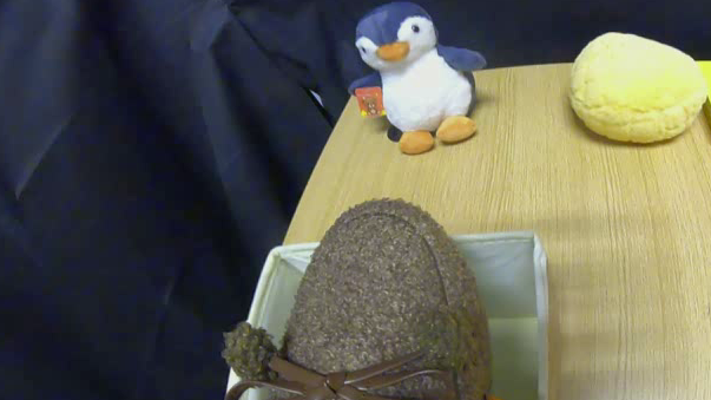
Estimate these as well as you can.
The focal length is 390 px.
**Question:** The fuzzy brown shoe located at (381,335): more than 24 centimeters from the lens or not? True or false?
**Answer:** False

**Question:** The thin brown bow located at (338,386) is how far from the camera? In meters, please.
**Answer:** 0.106

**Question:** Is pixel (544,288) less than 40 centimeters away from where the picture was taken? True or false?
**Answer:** True

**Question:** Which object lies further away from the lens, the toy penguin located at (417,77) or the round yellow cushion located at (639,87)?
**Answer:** toy penguin

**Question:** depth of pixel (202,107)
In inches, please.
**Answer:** 34.1

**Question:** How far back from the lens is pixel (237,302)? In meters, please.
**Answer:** 0.890

